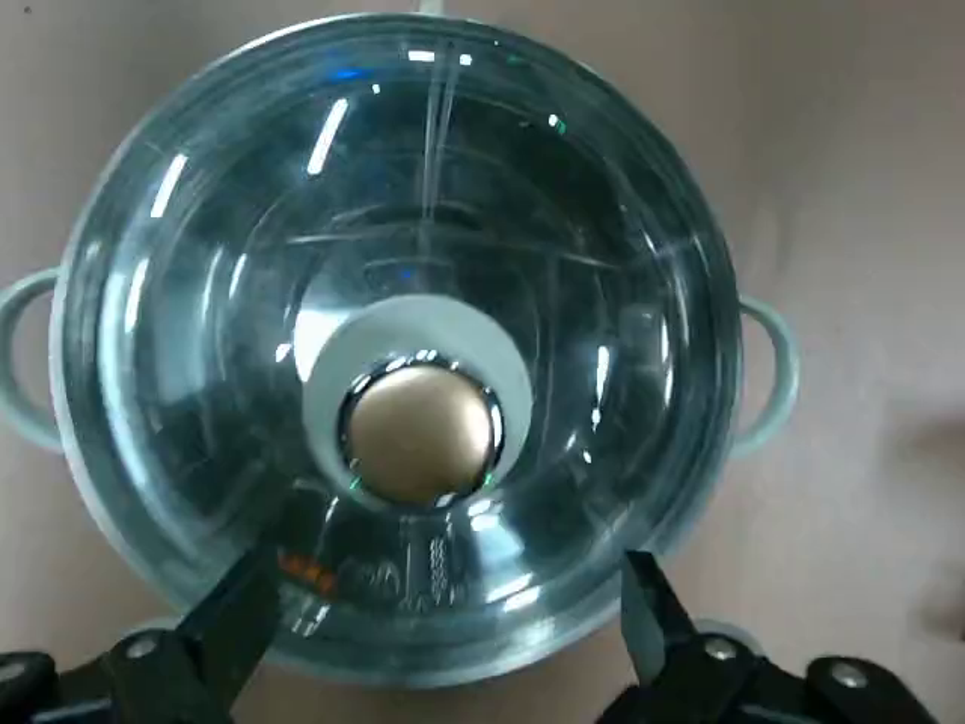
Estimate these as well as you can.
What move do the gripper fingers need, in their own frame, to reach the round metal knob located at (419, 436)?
0.3 inches to the left, 1.4 inches up, 0.2 inches back.
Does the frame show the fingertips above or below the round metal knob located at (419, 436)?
Below.
